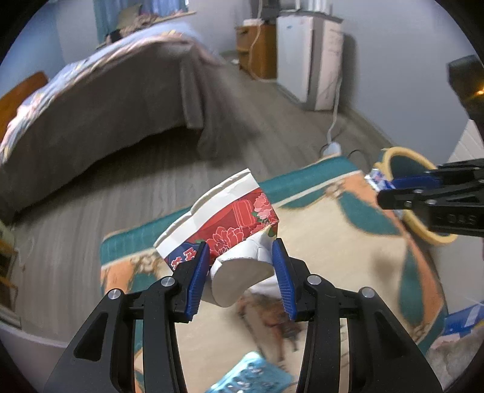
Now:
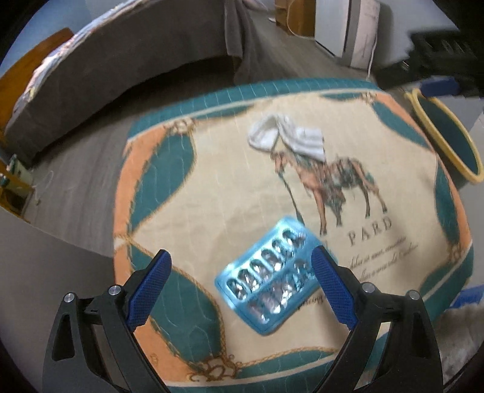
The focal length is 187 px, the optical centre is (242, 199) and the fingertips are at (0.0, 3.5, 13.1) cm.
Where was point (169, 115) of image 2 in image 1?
[133, 244]
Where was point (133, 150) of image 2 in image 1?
[108, 282]
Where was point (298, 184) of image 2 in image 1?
[258, 322]
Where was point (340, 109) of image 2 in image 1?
[304, 218]
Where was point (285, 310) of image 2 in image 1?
out of view
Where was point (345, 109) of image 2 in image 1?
[310, 216]
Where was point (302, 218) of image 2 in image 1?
[262, 351]
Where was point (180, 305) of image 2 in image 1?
out of view
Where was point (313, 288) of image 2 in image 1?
out of view
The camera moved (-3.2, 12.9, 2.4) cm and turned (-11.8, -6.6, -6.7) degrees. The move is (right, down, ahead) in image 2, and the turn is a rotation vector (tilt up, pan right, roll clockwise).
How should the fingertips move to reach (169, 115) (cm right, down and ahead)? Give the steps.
In image 1: (133, 244)
Lens distortion: too large to triangulate
Estimated depth ≈ 25.0 cm
Right of the camera ≈ -11.3 cm
Down from the camera ≈ -12.9 cm
From the fingertips = (right, down, depth) − fingertips = (-11.3, -12.9, 25.0) − (0.0, 3.5, 13.1) = (-11.3, -16.4, 11.9) cm
Would the fingertips close on that exact spot? no
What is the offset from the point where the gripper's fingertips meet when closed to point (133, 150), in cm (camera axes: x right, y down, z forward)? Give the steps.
In image 1: (108, 282)
Lens distortion: too large to triangulate
Estimated depth ≈ 23.2 cm
Right of the camera ≈ -16.0 cm
Down from the camera ≈ -7.3 cm
From the fingertips = (right, down, depth) − fingertips = (-16.0, -7.3, 23.2) − (0.0, 3.5, 13.1) = (-16.0, -10.8, 10.1) cm
Would the fingertips close on that exact spot? no
